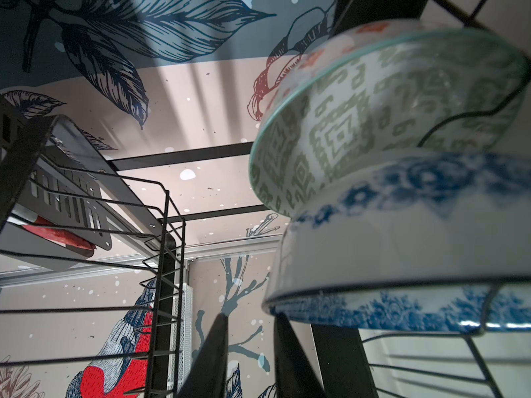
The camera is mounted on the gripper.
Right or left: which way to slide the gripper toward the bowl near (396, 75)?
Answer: right
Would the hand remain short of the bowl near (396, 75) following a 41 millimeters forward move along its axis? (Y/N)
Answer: Y
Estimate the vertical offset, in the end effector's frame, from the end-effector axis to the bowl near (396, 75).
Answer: 88 millimeters up
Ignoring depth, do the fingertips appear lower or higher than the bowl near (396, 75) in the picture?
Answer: lower
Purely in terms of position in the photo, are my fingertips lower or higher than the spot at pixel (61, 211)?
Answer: lower
